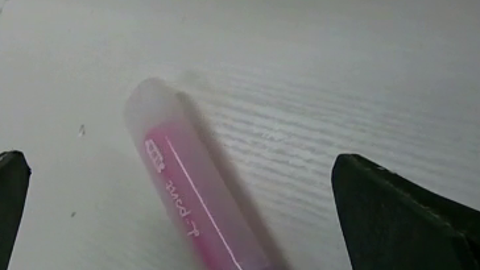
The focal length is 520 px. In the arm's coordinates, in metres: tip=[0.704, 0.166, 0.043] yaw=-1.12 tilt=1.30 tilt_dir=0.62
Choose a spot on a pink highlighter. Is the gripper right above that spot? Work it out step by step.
Pink highlighter: pixel (202, 219)
Going straight down, the gripper lands at: (204, 175)
Offset right in the picture ≈ 0.000 m
Offset up in the picture ≈ -0.014 m
Picture right, in the arm's axes = (cos(yaw), sin(yaw)) = (cos(-1.12), sin(-1.12)) = (0.436, -0.900)
Picture up, in the arm's axes = (-sin(yaw), cos(yaw)) = (0.900, 0.436)
Move = offset right · picture right + offset up · picture up = 0.000 · (0.436, -0.900) + (-0.014) · (0.900, 0.436) = (-0.013, -0.006) m
Target = tip + move = (0.704, 0.166) + (-0.013, -0.006) = (0.691, 0.160) m
Distance to move = √((-0.013)² + (-0.006)²) = 0.014 m
Lined up (within 0.02 m)? 0.014 < 0.02, so yes
